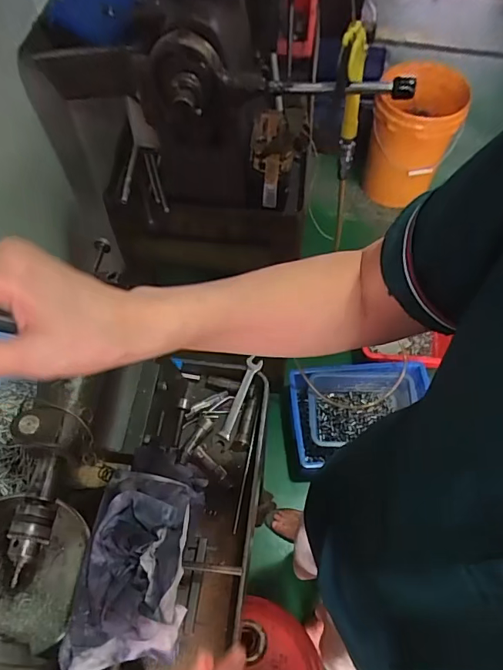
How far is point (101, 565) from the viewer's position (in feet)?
1.10

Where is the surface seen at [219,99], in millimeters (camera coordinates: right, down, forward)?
(-45, -303, 702)

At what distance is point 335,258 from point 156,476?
237mm

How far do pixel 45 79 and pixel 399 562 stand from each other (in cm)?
118.2

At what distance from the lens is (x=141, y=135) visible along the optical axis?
99.5 cm

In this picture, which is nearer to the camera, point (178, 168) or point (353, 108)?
point (353, 108)

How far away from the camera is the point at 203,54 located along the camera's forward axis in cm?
68.6

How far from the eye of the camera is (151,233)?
3.066 ft

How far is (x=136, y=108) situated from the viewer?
975 millimetres

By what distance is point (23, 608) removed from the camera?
1.193ft

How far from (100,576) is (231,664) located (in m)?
0.14

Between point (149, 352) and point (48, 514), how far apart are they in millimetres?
205

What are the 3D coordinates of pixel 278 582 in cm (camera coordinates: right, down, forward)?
(7.1, 68.2, 110.7)

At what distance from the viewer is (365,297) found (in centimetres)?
34.5

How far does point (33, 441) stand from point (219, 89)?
0.54m

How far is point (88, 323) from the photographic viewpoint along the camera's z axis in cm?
24.0

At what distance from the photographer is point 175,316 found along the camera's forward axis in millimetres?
272

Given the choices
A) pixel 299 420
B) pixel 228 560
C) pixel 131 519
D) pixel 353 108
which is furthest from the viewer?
pixel 299 420

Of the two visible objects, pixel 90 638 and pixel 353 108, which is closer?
pixel 90 638

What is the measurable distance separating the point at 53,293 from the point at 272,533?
3.672ft

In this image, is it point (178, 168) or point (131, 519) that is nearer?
point (131, 519)

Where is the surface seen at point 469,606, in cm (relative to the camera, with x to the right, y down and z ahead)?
(11.4, 14.3, 21.0)

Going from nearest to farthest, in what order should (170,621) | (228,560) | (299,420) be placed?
1. (170,621)
2. (228,560)
3. (299,420)
